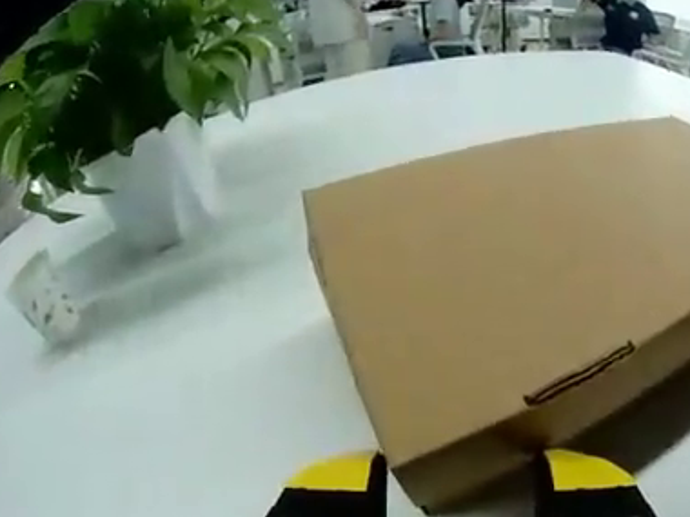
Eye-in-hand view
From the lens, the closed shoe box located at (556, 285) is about 11 cm away.
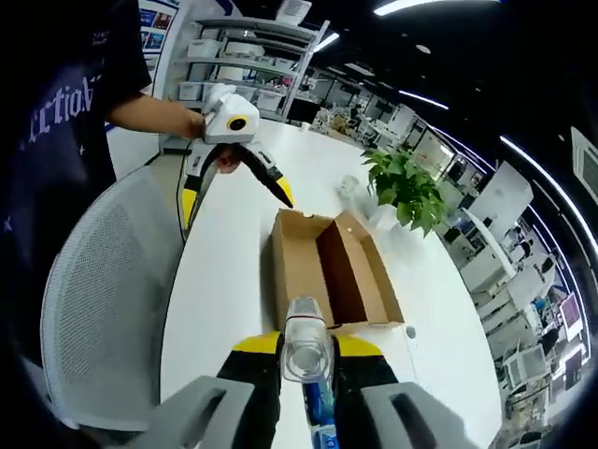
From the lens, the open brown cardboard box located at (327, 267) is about 50 cm away.
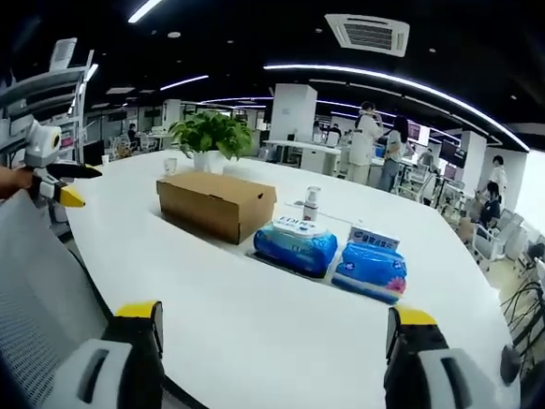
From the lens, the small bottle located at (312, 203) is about 42 cm away.
